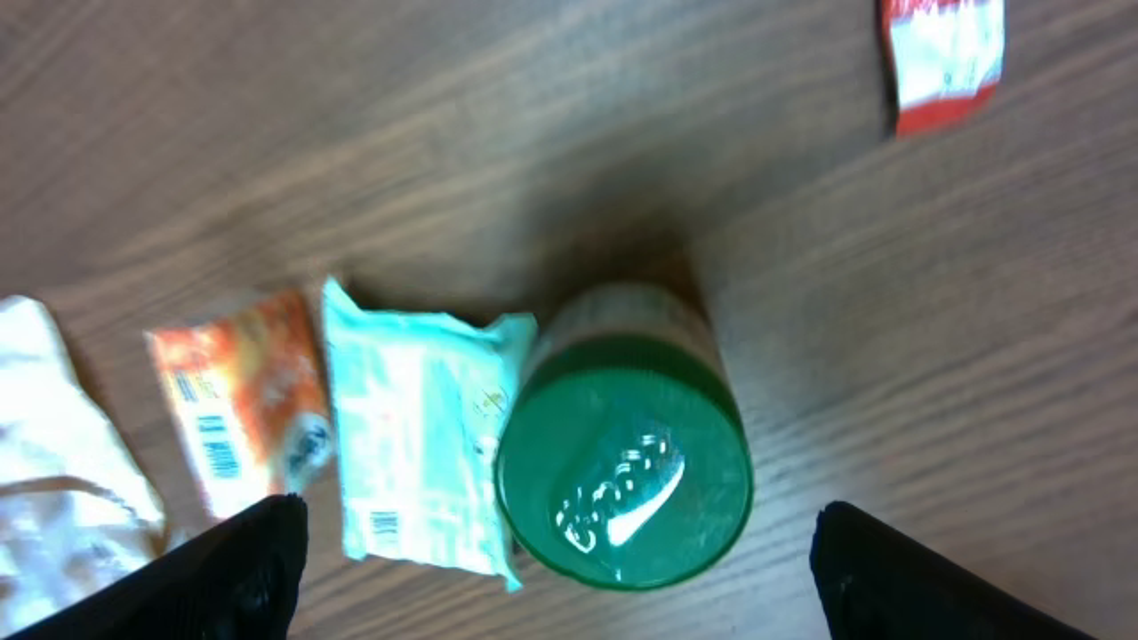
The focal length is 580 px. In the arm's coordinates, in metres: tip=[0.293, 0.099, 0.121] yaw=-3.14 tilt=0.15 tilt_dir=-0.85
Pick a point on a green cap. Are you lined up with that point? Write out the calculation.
Green cap: pixel (623, 464)
Where the gripper would land: (583, 403)
Offset right in the image ≈ 0.010 m
Offset up in the image ≈ -0.014 m
Image right, in the arm's axes = (cos(yaw), sin(yaw)) = (cos(-3.14), sin(-3.14)) = (-1.000, -0.002)
Image up, in the arm's axes = (-sin(yaw), cos(yaw)) = (0.002, -1.000)
Move = offset right × image right + offset up × image up = 0.010 × (-1.000, -0.002) + (-0.014) × (0.002, -1.000) = (-0.010, 0.014) m
Target = tip + move = (0.293, 0.099) + (-0.010, 0.014) = (0.283, 0.113) m
Length of the move = √((-0.010)² + 0.014²) = 0.017 m
Lined up (within 0.02 m)? 0.017 < 0.02, so yes
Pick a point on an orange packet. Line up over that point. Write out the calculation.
Orange packet: pixel (235, 363)
Where the gripper would land: (583, 403)
Offset right in the image ≈ -0.119 m
Offset up in the image ≈ -0.012 m (as if seen from straight overhead; perspective puts the point's pixel above the landing spot)
Image right, in the arm's axes = (cos(yaw), sin(yaw)) = (cos(-3.14), sin(-3.14)) = (-1.000, -0.002)
Image up, in the arm's axes = (-sin(yaw), cos(yaw)) = (0.002, -1.000)
Move = offset right × image right + offset up × image up = -0.119 × (-1.000, -0.002) + (-0.012) × (0.002, -1.000) = (0.119, 0.012) m
Target = tip + move = (0.293, 0.099) + (0.119, 0.012) = (0.412, 0.111) m
Length of the move = √(0.119² + 0.012²) = 0.120 m
Lined up already (within 0.02 m)? 0.120 ≥ 0.02, so no
